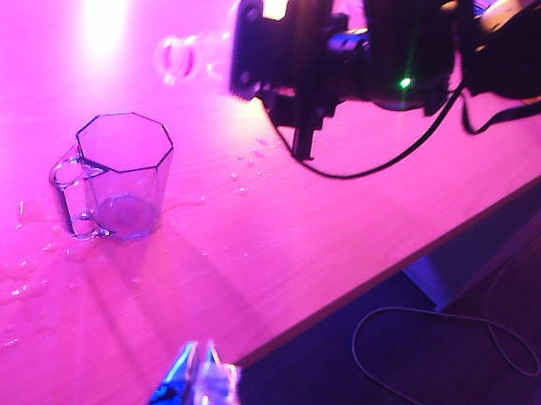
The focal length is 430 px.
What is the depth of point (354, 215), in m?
0.519
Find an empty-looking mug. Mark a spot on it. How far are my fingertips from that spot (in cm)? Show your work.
Where the fingertips would meet: at (200, 361), depth ≈ 9.5 cm
Empty-looking mug: at (122, 177), depth ≈ 35.7 cm
Forward = object depth - fingertip depth = 35.7 - 9.5 = 26.2 cm
Right of the fingertips ≈ -9.0 cm
Down from the fingertips ≈ -4.6 cm
Straight-line distance = √(forward² + right² + down²) = √(26.2² + (-9.0)² + (-4.6)²) = 28.1 cm
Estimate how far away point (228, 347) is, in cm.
37.5
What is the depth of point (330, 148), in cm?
60.4
